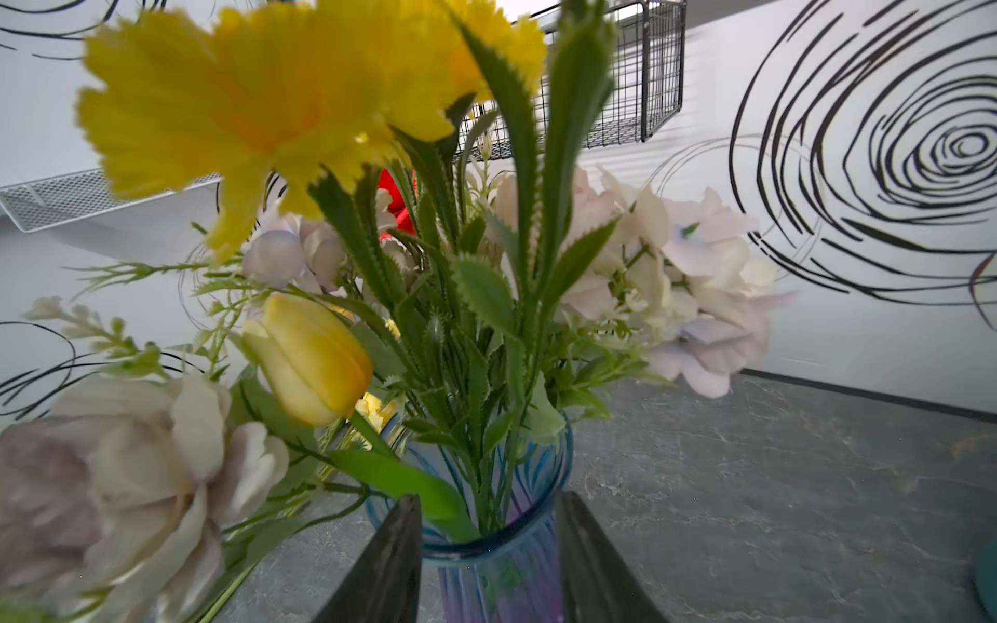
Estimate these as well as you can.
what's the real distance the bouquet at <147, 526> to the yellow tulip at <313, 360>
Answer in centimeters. approx. 5.0 centimeters
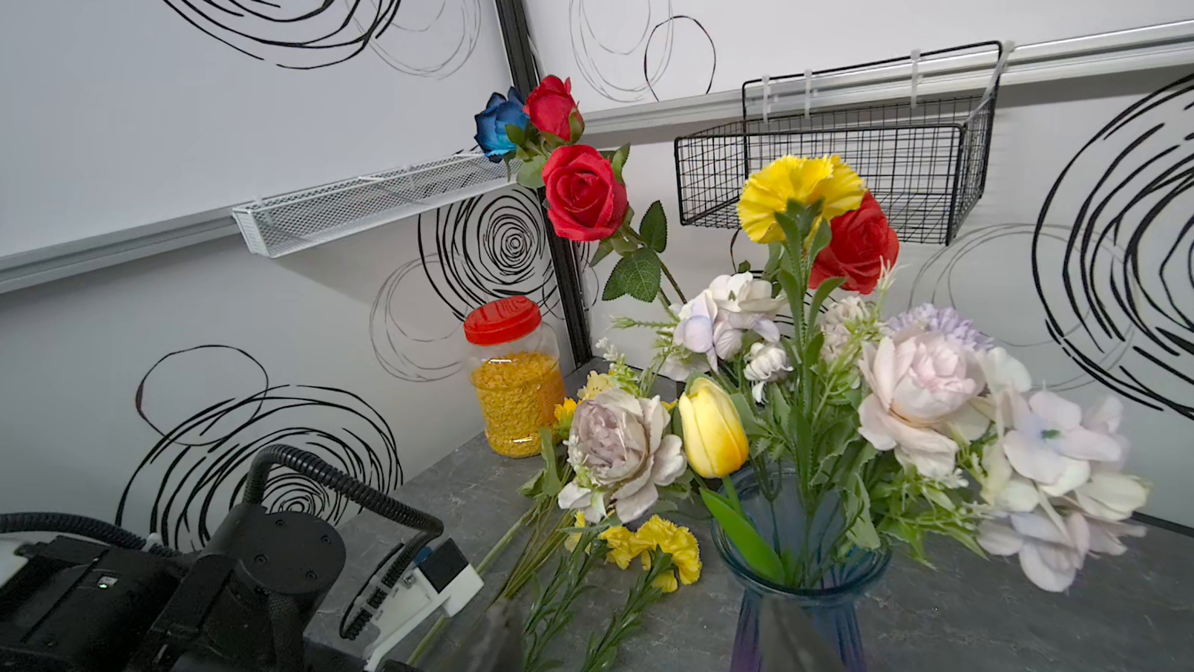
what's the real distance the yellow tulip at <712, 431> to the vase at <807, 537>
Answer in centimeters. approx. 9.1 centimeters
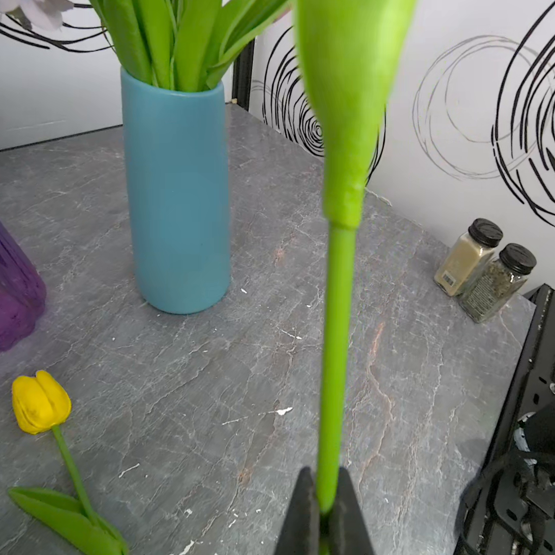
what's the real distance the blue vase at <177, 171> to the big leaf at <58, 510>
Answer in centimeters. approx. 24.4 centimeters
